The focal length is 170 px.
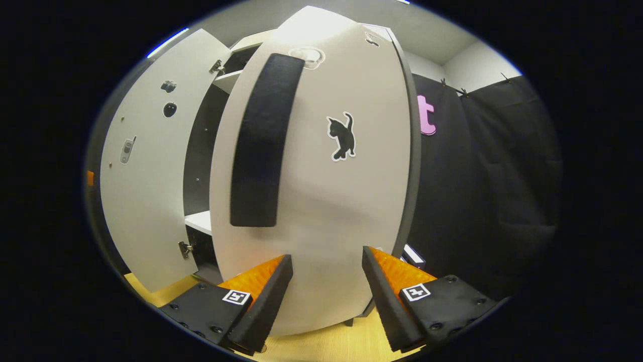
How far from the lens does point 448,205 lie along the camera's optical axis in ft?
2.206

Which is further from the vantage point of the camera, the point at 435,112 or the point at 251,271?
the point at 435,112

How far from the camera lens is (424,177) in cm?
69.9

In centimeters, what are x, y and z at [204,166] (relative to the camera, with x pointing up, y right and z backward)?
(6.7, -36.5, -40.1)

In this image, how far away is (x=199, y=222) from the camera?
32.8 centimetres

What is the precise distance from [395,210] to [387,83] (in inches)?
9.26

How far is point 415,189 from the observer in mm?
230

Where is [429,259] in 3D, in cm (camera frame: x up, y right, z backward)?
(-48.6, 62.1, -67.9)

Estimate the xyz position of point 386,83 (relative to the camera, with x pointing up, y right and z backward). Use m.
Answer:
(0.193, 0.108, -0.203)

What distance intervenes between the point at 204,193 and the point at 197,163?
0.113 metres

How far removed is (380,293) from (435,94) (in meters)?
1.182

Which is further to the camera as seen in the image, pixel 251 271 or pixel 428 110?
pixel 428 110

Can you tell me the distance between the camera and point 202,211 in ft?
1.322

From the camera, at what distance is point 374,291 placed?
0.087m

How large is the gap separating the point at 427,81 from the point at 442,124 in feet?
1.293

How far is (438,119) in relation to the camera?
2.242 ft

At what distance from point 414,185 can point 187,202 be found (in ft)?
1.774

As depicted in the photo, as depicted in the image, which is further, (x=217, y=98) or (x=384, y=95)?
(x=217, y=98)

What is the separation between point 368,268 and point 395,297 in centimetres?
5.5

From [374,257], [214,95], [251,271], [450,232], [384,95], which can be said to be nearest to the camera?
[251,271]

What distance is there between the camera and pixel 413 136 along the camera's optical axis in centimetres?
22.6

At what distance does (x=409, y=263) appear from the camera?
14.98 inches

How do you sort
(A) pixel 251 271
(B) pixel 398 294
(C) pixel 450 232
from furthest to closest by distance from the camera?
1. (C) pixel 450 232
2. (A) pixel 251 271
3. (B) pixel 398 294
